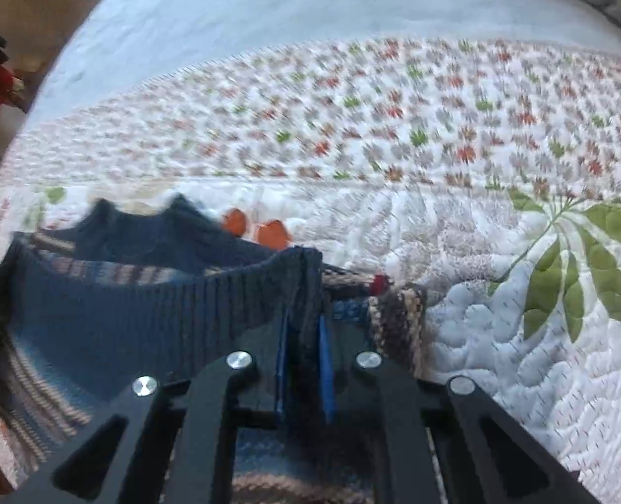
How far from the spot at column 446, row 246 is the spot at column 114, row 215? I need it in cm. In the real scene, the spot at column 114, row 215 and the spot at column 446, row 246 are separated by 27.7 cm, point to point.
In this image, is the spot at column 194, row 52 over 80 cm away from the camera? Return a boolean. false
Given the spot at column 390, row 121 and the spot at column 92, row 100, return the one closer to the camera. Of the spot at column 390, row 121 and the spot at column 92, row 100, the one in front from the camera's view is the spot at column 390, row 121.
